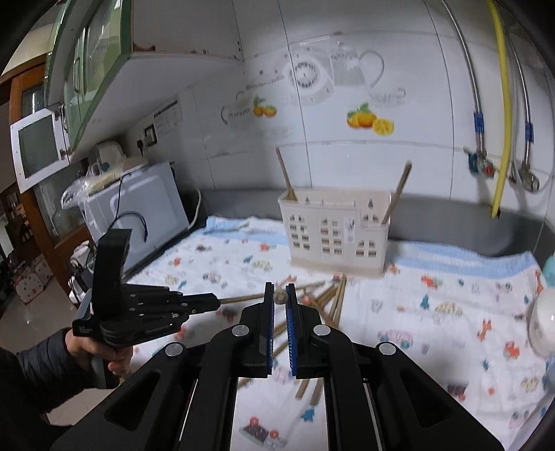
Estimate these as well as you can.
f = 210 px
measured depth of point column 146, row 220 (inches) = 21.8
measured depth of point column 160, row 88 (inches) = 16.2
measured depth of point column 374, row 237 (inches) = 12.6
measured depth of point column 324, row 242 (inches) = 14.5
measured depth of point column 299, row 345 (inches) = 2.9
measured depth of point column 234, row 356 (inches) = 2.6
